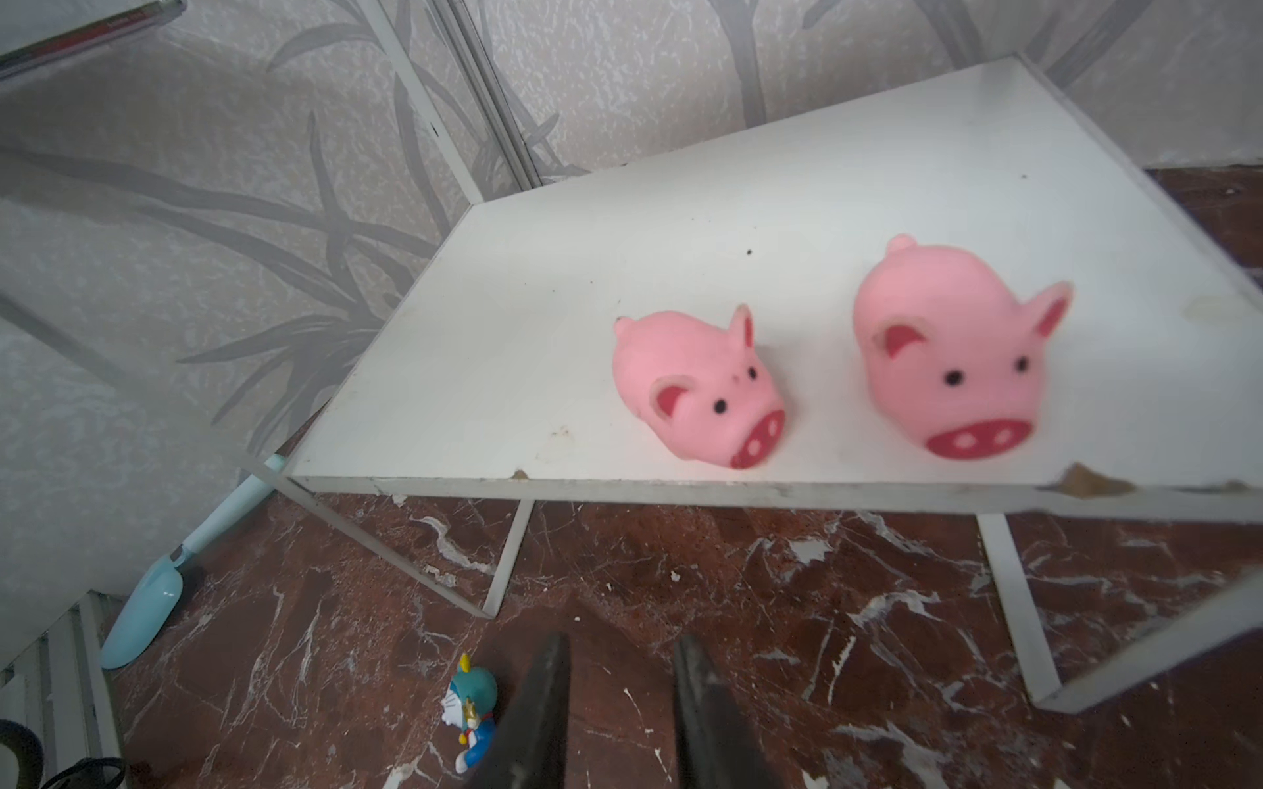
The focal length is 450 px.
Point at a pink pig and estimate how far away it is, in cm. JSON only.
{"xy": [949, 338], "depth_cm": 8.6}
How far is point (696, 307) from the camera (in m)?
0.157
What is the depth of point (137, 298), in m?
0.448
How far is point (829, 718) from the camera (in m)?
0.204
